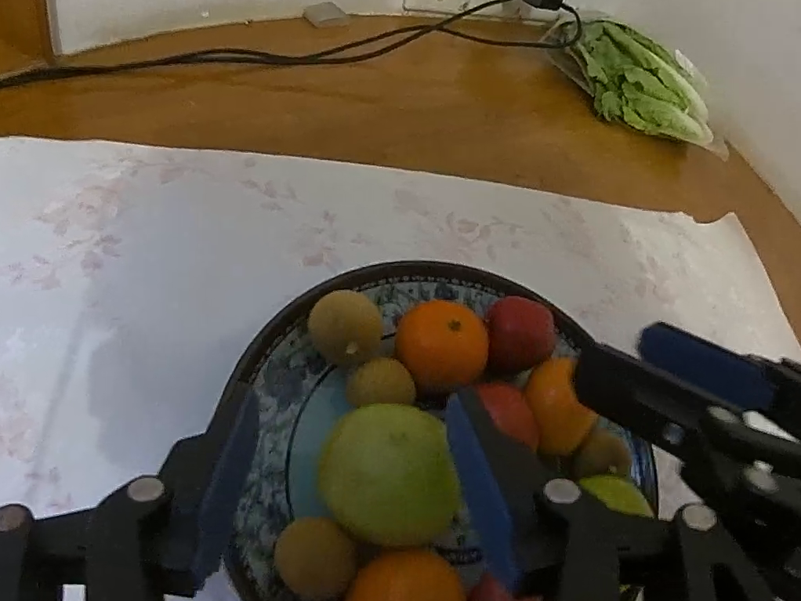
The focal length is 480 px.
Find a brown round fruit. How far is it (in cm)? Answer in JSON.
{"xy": [344, 327], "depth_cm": 15.9}
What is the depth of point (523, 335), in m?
0.17
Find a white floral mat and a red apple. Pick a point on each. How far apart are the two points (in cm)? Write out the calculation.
White floral mat: pixel (96, 287), depth: about 18.2 cm
Red apple: pixel (519, 334), depth: about 17.4 cm
Gap across the image: about 17.1 cm
Depth gap = 18.2 - 17.4 = 0.8 cm
Total distance = sqrt(gap across the image^2 + depth gap^2) = sqrt(17.1^2 + 0.8^2) = 17.1 cm
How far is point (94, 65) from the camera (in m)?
0.30
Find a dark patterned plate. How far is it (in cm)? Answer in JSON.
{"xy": [409, 269], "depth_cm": 19.8}
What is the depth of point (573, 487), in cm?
7.3
